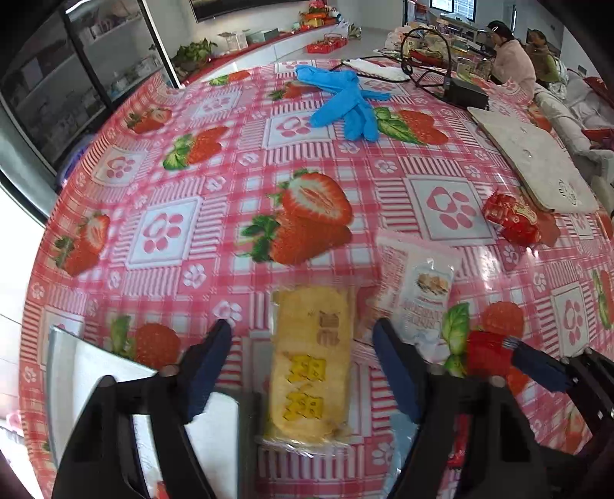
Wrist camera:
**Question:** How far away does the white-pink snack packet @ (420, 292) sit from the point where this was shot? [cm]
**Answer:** 11.6 cm

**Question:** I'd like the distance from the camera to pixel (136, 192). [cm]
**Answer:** 21.3 cm

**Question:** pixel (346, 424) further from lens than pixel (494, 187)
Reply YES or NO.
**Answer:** NO

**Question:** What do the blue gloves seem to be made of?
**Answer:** They seem to be made of thin rubber, such as nitrile.

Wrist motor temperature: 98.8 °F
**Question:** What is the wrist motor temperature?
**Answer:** 98.8 °F

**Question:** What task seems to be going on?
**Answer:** Picking up snack packets

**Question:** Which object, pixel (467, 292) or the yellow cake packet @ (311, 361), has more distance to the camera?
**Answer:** Pixel (467, 292)

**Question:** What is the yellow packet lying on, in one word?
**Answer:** Tablecloth

